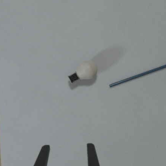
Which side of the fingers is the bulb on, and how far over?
right 0.6in
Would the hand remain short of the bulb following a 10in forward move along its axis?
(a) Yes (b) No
b
